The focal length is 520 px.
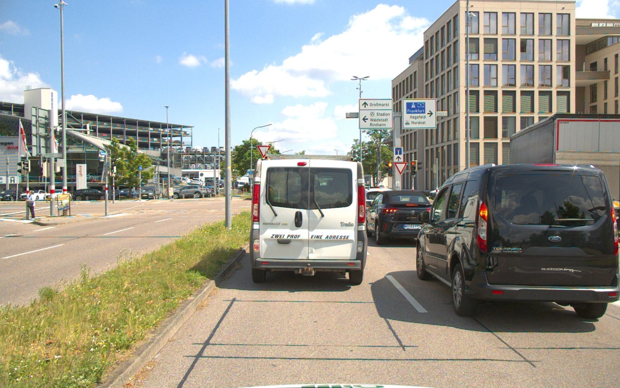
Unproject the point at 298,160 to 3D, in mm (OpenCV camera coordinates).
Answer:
(-251, -454, 8117)

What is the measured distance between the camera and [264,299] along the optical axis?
7323 mm

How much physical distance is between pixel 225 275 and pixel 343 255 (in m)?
2.20

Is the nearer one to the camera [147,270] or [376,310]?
[376,310]

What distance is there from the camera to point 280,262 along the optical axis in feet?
25.9

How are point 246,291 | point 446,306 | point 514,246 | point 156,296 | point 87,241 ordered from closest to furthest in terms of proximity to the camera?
1. point 514,246
2. point 156,296
3. point 446,306
4. point 246,291
5. point 87,241

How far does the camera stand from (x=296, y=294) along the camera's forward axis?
25.2 feet

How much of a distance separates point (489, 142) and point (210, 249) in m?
69.7

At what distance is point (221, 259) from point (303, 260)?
8.38 ft

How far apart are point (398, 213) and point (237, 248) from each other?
479 centimetres

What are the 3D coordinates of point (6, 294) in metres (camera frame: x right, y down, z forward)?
(-4.56, 1.45, 7.71)

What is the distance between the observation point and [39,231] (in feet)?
66.1

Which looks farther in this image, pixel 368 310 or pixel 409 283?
pixel 409 283

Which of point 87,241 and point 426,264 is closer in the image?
point 426,264

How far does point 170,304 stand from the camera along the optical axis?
20.3 feet

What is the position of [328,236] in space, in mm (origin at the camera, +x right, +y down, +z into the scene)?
(212, 672, 7989)

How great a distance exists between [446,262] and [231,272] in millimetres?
3926

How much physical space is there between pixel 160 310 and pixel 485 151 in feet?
241

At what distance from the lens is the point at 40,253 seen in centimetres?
1295

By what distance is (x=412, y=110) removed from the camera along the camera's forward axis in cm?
3178

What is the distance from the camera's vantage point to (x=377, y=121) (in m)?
31.7

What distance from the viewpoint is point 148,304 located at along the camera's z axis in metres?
6.00

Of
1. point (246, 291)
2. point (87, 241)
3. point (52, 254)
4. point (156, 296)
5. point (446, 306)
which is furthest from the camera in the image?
point (87, 241)
